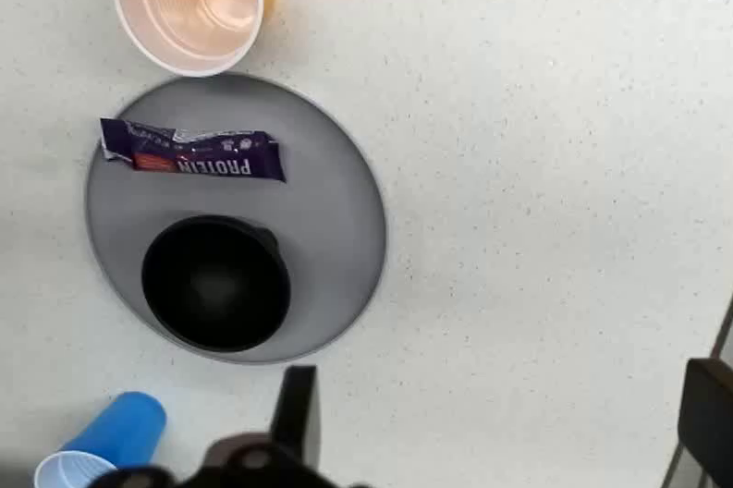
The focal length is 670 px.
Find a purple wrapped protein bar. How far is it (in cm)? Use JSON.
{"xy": [197, 154], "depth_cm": 53.9}
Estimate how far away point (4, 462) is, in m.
0.74
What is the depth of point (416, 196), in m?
0.57
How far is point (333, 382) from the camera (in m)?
0.66
